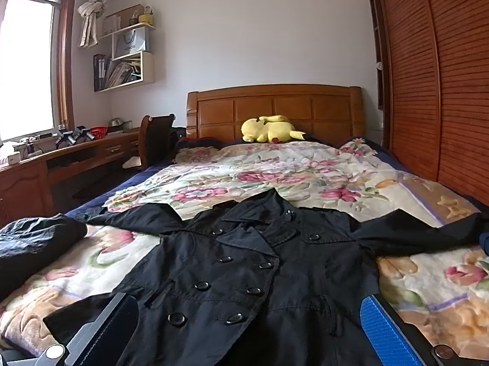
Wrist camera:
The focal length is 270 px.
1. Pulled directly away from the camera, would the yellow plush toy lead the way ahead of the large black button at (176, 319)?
Yes.
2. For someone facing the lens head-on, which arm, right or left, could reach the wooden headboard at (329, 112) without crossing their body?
Left.
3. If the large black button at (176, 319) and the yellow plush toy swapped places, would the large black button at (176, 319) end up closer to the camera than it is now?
No.
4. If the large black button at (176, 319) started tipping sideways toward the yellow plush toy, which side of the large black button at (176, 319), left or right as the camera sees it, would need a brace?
Right.
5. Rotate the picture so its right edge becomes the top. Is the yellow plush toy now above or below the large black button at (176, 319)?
Above.
